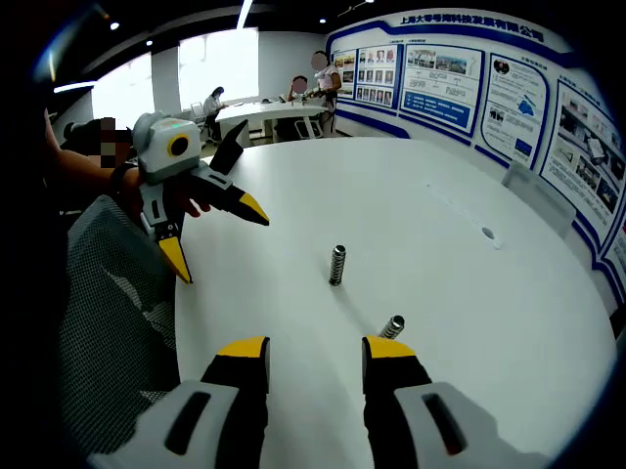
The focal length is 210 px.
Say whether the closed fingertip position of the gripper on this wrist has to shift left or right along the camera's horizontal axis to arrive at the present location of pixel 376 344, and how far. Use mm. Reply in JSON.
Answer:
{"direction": "right", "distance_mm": 25}

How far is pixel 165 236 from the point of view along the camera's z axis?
171 millimetres

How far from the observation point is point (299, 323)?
0.212 metres

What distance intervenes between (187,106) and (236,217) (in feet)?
13.775

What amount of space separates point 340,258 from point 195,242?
0.239 metres

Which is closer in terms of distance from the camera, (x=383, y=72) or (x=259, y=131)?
(x=383, y=72)

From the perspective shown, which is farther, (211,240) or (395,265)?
(211,240)

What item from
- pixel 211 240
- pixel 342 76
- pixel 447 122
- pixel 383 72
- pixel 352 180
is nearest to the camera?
pixel 211 240

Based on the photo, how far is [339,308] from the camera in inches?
8.98

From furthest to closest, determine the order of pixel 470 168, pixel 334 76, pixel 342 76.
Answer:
pixel 342 76 > pixel 334 76 > pixel 470 168

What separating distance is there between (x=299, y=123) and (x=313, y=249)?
217.8 cm

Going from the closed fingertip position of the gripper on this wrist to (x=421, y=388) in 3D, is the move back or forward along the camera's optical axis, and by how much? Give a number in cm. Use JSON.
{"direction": "back", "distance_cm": 7.2}

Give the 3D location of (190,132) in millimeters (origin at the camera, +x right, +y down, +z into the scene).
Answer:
(-141, -122, 175)

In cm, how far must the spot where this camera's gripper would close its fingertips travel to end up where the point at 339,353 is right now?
8.4

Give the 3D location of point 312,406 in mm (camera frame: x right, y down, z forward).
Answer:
(-4, 152, 145)

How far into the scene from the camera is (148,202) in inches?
6.68

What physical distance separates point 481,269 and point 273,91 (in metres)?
4.454

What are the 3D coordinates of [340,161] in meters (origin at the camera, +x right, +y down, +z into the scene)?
(0.069, -0.230, 0.562)

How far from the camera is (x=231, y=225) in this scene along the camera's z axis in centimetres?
33.4

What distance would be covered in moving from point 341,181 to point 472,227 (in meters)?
0.324

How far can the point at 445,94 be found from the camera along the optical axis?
1498 mm

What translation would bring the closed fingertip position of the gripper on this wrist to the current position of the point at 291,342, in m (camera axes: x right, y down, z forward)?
(-0.030, 0.043, 0.070)

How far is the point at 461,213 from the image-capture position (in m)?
0.398

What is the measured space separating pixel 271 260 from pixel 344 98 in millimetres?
4057

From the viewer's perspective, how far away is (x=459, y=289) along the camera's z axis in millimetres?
243

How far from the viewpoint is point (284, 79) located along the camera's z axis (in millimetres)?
3185

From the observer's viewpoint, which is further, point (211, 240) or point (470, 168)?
point (470, 168)
